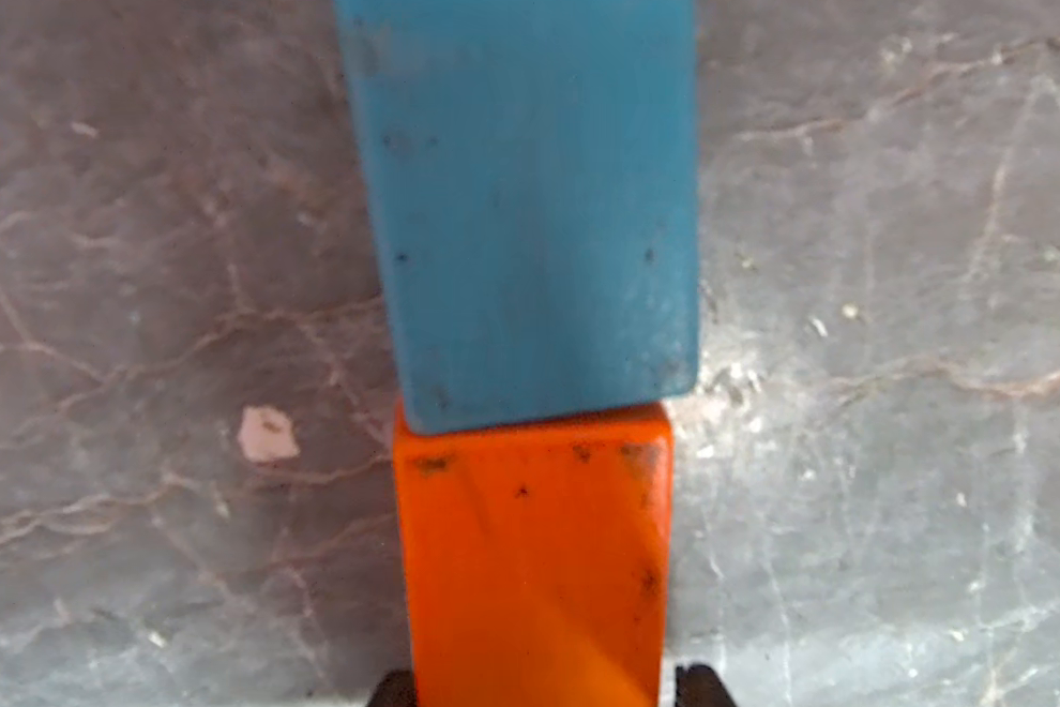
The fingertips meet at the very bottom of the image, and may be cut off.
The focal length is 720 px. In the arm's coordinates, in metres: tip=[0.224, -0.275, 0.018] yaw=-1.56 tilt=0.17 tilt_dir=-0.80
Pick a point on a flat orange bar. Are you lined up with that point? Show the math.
Flat orange bar: at (535, 571)
Spot straight below the gripper: (550, 703)
Gap right in the image ≈ -0.003 m
Gap up in the image ≈ 0.027 m
Image right, in the arm's axes = (cos(yaw), sin(yaw)) = (cos(-1.56), sin(-1.56)) = (0.011, -1.000)
Image up, in the arm's axes = (-sin(yaw), cos(yaw)) = (1.000, 0.011)
Move = gap right × image right + gap up × image up = -0.003 × (0.011, -1.000) + 0.027 × (1.000, 0.011) = (0.027, 0.003) m
New position = tip + move = (0.224, -0.275) + (0.027, 0.003) = (0.251, -0.272) m
Length of the move = √(0.027² + 0.003²) = 0.027 m
Lined up (within 0.02 m)? 0.027 ≥ 0.02, so no
